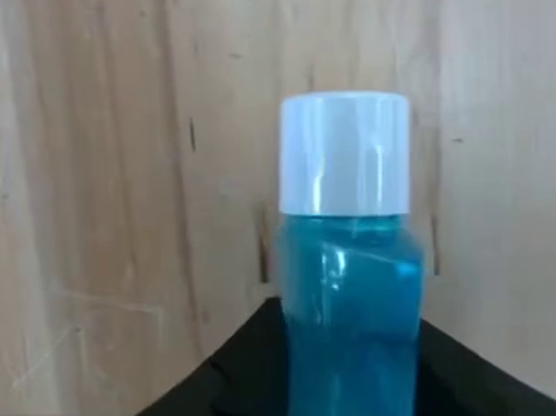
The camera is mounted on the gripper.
1. Which of the white cap @ (x=344, y=152) or the small blue bottle @ (x=347, y=310) has the larger y coordinate if y increases upward in the image? Return JSON.
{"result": "the white cap"}
2. If the robot must leave behind whichever item appears nearer the bottom of the photo, which of the small blue bottle @ (x=347, y=310) or the white cap @ (x=344, y=152) does it take? Return JSON.
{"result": "the white cap"}
